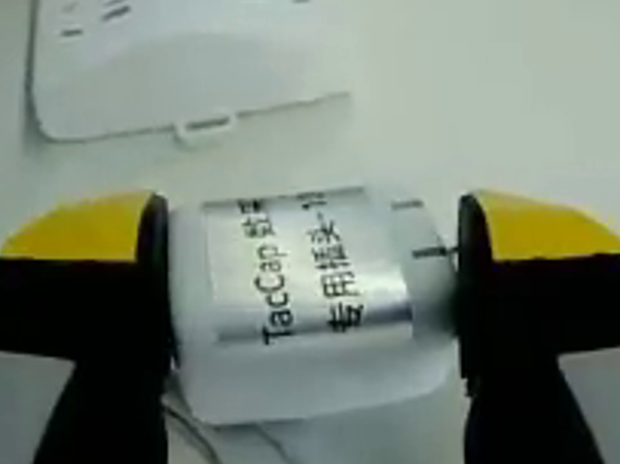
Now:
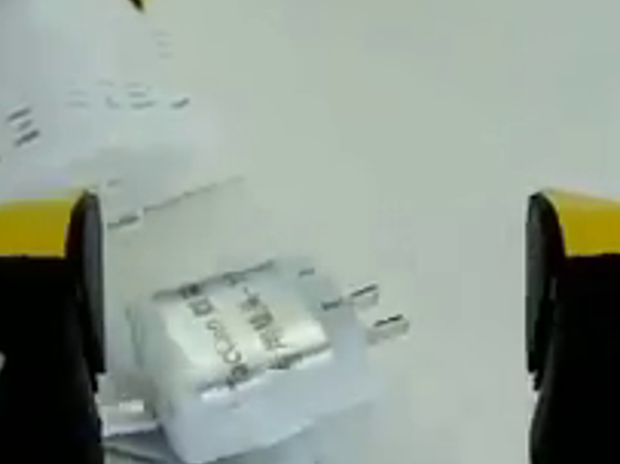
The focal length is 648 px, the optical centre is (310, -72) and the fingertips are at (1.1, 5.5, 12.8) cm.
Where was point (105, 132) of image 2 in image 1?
[208, 17]
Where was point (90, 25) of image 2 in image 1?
out of view
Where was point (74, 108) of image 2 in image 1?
out of view
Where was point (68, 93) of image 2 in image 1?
out of view
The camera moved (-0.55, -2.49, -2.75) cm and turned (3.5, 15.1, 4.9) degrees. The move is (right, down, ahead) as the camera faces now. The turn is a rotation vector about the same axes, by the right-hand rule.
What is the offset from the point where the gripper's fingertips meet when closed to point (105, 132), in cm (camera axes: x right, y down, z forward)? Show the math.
In image 1: (208, 17)
Lens distortion: too large to triangulate
Depth ≈ 18.3 cm
Right of the camera ≈ -6.2 cm
Down from the camera ≈ 6.2 cm
From the fingertips = (right, down, depth) - fingertips = (-6.2, 6.2, 18.3) - (1.1, 5.5, 12.8) = (-7.3, 0.7, 5.5) cm
Is that point where the fingertips would close? no
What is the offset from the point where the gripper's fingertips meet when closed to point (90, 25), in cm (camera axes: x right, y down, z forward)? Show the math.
In image 1: out of view, so can't triangulate
Depth ≈ 24.5 cm
Right of the camera ≈ -8.8 cm
Down from the camera ≈ 3.9 cm
From the fingertips = (right, down, depth) - fingertips = (-8.8, 3.9, 24.5) - (1.1, 5.5, 12.8) = (-9.9, -1.6, 11.7) cm
Is that point where the fingertips would close? no
